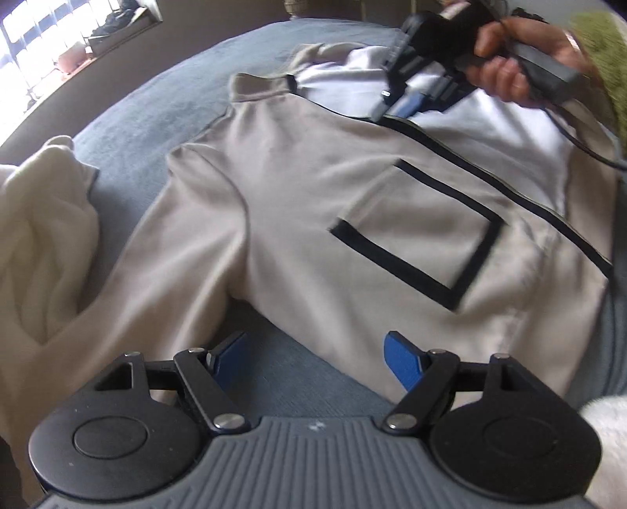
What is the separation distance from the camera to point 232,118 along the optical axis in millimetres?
355

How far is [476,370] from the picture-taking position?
8.4cm

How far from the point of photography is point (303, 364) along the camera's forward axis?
0.650 feet

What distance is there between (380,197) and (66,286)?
1.120 feet

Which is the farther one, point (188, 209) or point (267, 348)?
point (188, 209)

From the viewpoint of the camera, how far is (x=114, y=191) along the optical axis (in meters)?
0.338

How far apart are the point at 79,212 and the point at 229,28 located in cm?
142.0

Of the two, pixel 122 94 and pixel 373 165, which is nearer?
pixel 373 165

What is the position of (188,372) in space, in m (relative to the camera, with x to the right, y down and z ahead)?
(-0.040, 0.033, 0.081)

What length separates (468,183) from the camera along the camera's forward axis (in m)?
0.254

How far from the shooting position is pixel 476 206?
0.238 m

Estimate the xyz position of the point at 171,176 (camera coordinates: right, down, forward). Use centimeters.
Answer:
(-17.0, -10.6, 30.5)

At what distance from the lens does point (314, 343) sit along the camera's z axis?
19.5 centimetres

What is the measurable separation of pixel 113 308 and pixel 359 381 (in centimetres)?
22.3

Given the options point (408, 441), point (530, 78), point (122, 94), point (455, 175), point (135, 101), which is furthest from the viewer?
point (122, 94)

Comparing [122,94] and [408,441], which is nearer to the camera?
[408,441]

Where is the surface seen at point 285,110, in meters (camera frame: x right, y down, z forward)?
(-0.039, -0.203, 0.342)

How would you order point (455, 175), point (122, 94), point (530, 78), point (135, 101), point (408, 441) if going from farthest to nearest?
point (122, 94)
point (135, 101)
point (455, 175)
point (530, 78)
point (408, 441)

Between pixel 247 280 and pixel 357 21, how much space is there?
2.954ft

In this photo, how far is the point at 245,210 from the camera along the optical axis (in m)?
0.257

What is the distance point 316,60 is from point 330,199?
364 mm

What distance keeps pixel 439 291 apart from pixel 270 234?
0.143m

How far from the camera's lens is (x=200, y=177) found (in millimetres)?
279
